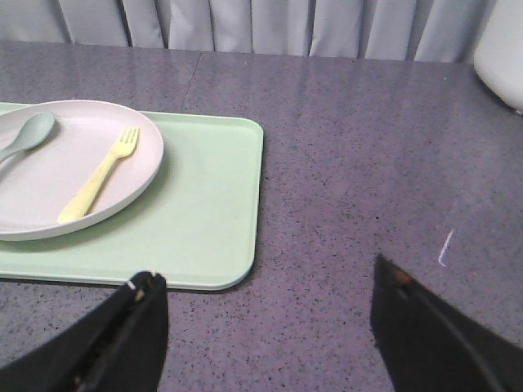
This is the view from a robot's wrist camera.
1. Relative to the gripper, is the plate located at (41, 179) on the left?
yes
2. Advance the TCP 20 cm along its approach direction: would it remain short of the fork?
yes
3. Find the left/right offset of the spoon relative to the tips of the gripper. I need it in cm. Roughly is fine. Use signs: + is left.
27
4. Moving forward 50 cm along where it's aimed, does the hand stay short of the spoon?
no
5. Which side would I find the fork on relative to my fingers, left or right?
left
